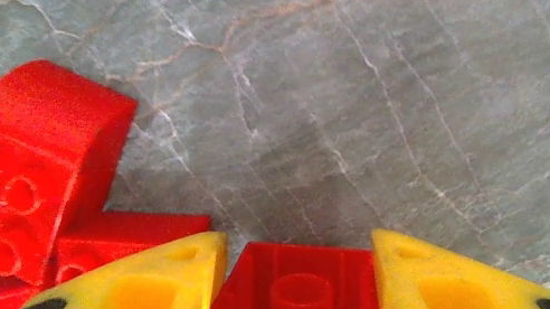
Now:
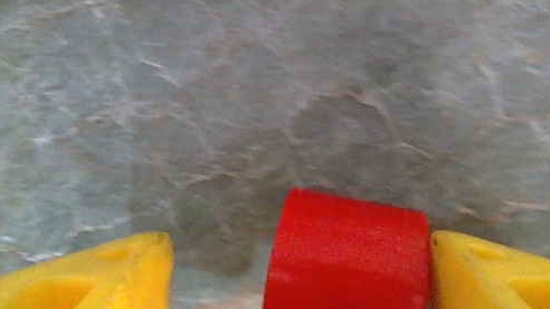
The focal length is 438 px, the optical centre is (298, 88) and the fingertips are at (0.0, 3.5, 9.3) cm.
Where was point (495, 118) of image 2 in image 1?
out of view
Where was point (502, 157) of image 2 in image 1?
[128, 26]
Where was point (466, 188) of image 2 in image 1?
[109, 58]
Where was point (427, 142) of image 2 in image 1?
[75, 26]
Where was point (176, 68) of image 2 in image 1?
out of view
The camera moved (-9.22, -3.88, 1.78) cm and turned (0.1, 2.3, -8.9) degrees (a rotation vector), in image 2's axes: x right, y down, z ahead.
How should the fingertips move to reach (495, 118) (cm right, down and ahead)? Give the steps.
In image 1: out of view, so can't triangulate
Depth ≈ 9.7 cm
Right of the camera = (x − centre x) × depth / focal length = (495 − 298) × 9.7 / 438 = 4.4 cm
Down from the camera = (y − centre y) × depth / focal length = (118 − 88) × 9.7 / 438 = 0.7 cm
From the fingertips = (right, down, depth) − fingertips = (4.4, 0.7, 9.7) − (0.0, 3.5, 9.3) = (4.4, -2.8, 0.4) cm
Is that point where the fingertips would close? no
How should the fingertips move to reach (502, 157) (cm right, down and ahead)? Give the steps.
In image 1: (128, 26)
Lens distortion: small
Without the rotation = (128, 26) rotated by (-0.1, -2.3, 8.9) degrees = (119, -2)
Disparity in x = 119 − 502 = -383 px
Pixels from centre = 119 − 298 = -179 px
Depth = (focal length × move right − pixels from centre × move ahead) / disparity = (438 × (-9.22) − (-179) × 1.78) / (-383) = (-4038.36 − (-318.62)) / (-383) = -3719.74 / (-383) = 9.7 cm
Right of the camera = (x − centre x) × depth / focal length = (502 − 298) × 9.7 / 438 = 4.5 cm
Down from the camera = (y − centre y) × depth / focal length = (157 − 88) × 9.7 / 438 = 1.5 cm
From the fingertips = (right, down, depth) − fingertips = (4.5, 1.5, 9.7) − (0.0, 3.5, 9.3) = (4.5, -2.0, 0.4) cm
Is that point where the fingertips would close? maybe
